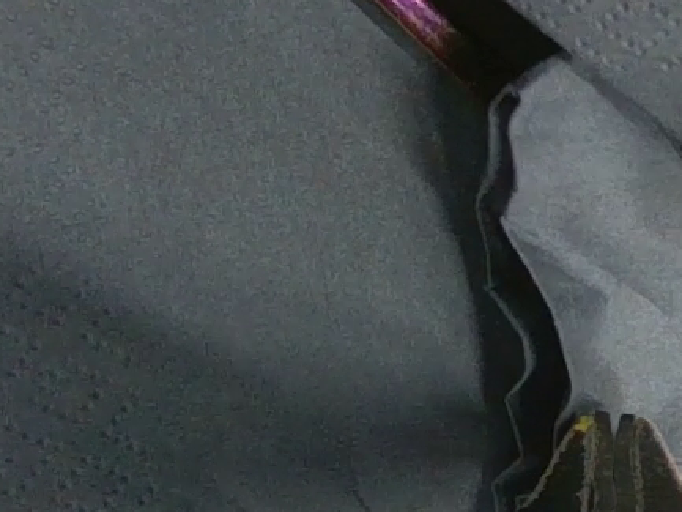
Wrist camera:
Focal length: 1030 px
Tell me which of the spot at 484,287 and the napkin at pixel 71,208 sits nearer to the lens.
Pretty sure it's the napkin at pixel 71,208.
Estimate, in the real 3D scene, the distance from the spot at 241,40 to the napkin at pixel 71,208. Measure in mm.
It's about 23 mm.
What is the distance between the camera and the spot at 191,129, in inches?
Somewhere near 4.4 in.
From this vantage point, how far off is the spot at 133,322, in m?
I'd estimate 0.117 m.
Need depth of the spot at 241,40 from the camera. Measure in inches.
Roughly 4.4 in.
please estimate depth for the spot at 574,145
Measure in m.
Somewhere near 0.124 m.
